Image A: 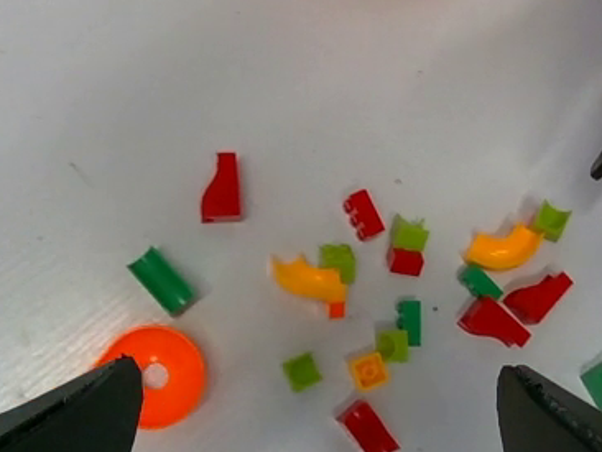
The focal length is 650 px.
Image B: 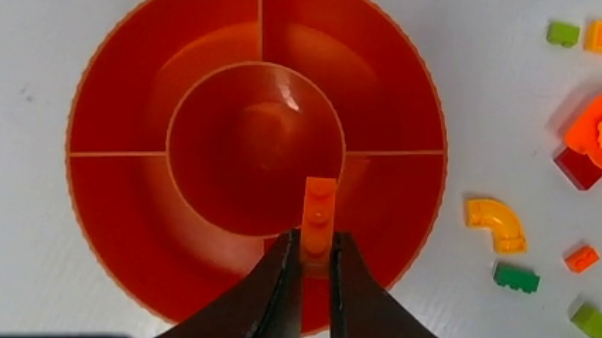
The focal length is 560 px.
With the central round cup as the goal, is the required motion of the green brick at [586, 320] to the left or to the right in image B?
left

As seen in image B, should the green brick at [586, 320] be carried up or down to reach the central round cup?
up

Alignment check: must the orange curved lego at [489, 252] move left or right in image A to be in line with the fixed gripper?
left

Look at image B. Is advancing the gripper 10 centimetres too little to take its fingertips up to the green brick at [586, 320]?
no

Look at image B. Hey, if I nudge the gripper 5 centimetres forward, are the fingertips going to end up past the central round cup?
no

